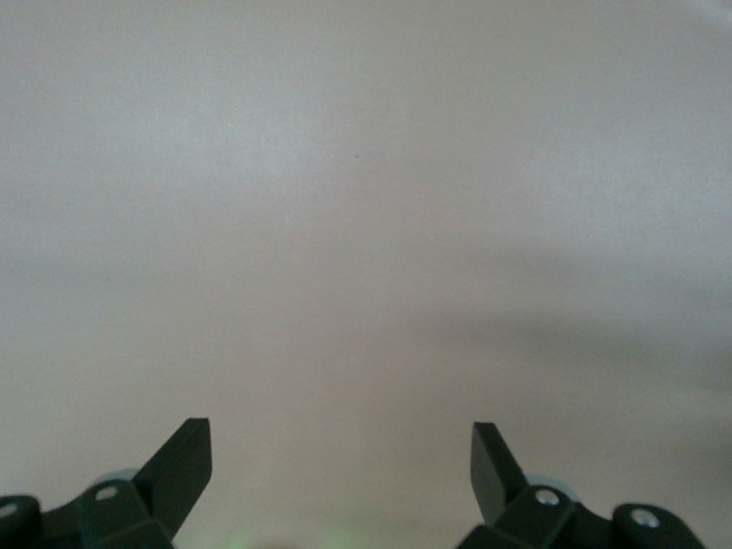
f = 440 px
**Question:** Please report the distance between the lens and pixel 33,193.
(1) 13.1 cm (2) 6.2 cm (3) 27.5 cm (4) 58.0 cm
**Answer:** (4)

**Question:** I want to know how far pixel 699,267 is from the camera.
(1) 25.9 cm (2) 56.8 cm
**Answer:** (2)

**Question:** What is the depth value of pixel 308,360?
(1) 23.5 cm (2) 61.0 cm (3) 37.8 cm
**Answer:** (2)

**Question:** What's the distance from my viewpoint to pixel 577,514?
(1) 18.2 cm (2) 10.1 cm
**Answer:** (2)

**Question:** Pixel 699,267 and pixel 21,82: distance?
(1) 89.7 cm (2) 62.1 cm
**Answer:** (1)

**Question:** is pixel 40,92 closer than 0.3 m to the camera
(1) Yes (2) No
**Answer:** (2)

